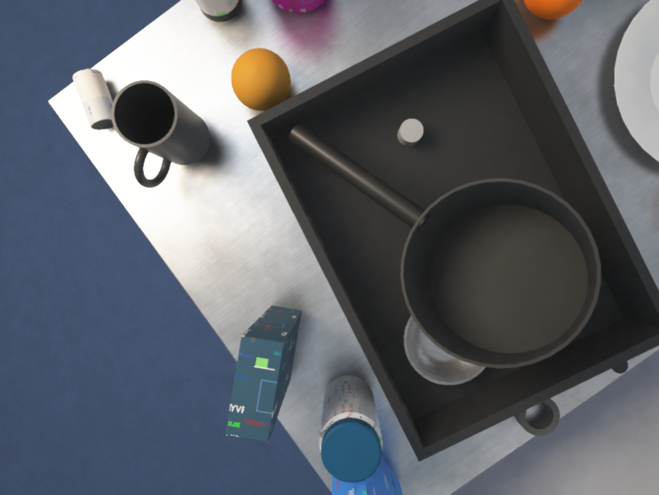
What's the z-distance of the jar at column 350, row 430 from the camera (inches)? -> Approximately 16.4 inches.
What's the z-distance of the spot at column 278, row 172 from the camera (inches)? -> Approximately 18.8 inches.
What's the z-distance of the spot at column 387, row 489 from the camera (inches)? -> Approximately 18.9 inches.
